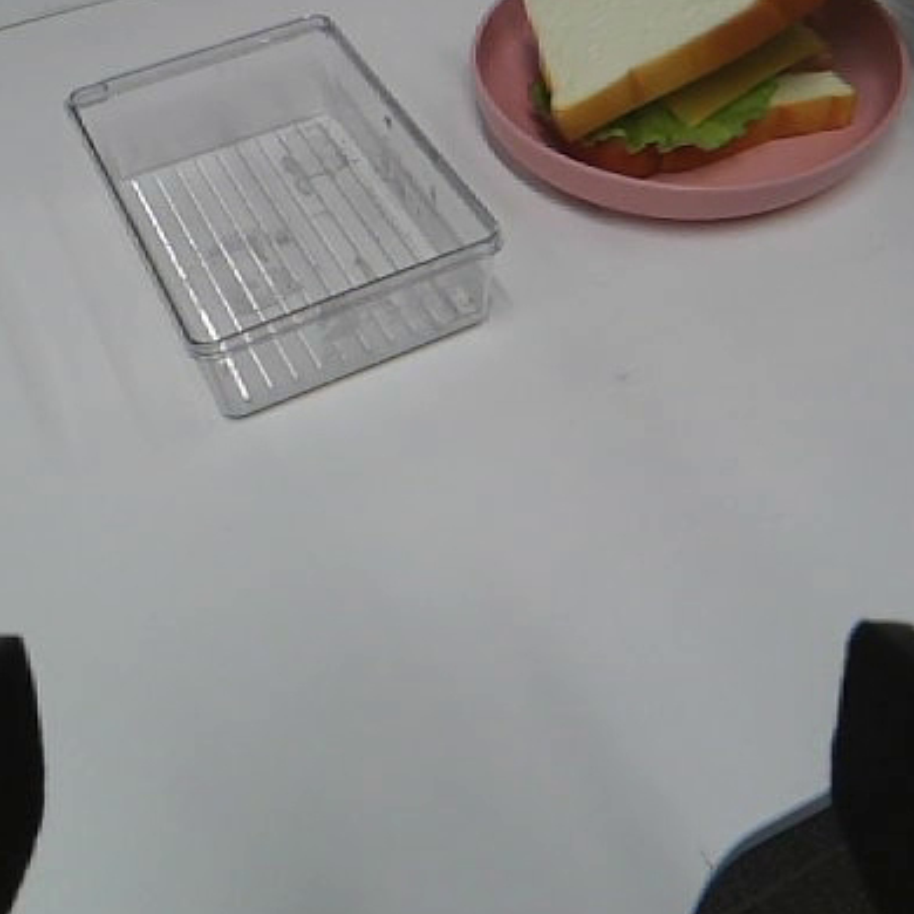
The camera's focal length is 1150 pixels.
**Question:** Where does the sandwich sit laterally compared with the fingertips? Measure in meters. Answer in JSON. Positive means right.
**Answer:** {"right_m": 0.115}

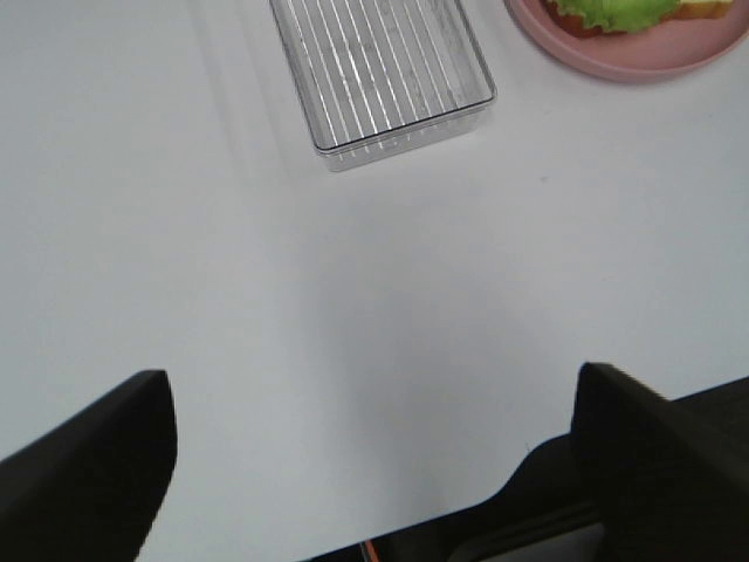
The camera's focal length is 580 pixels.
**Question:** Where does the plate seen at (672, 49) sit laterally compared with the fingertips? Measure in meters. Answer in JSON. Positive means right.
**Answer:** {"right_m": 0.237}

